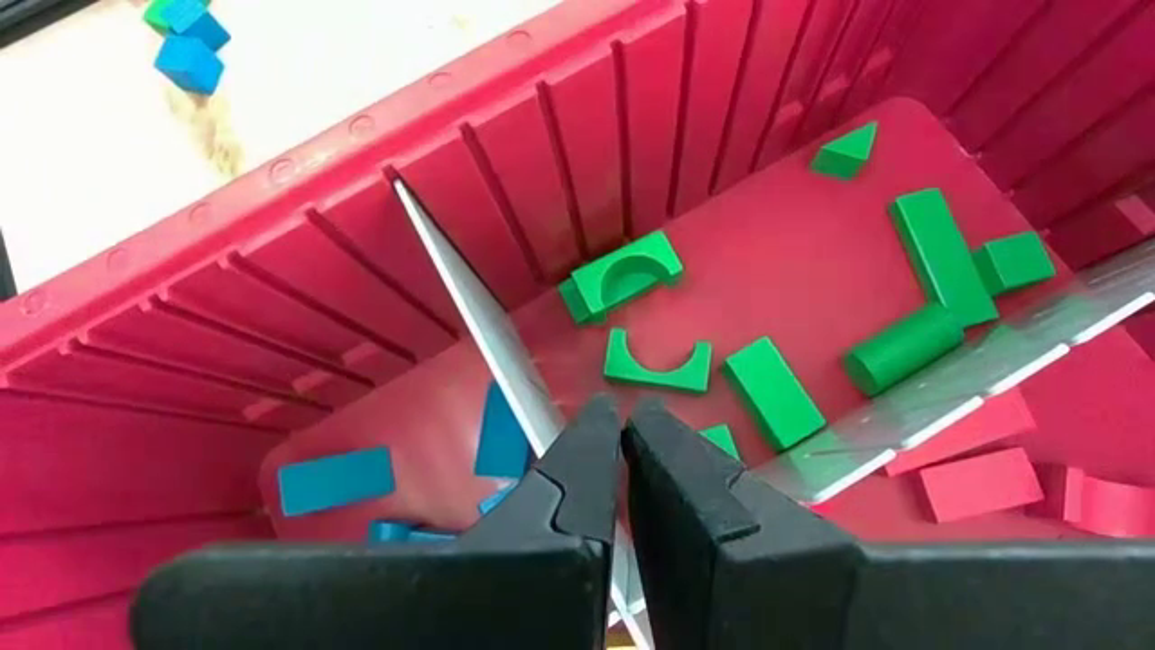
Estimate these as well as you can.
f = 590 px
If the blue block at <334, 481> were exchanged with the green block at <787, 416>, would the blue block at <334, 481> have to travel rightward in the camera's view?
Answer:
yes
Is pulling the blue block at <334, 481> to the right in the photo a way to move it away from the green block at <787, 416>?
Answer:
no
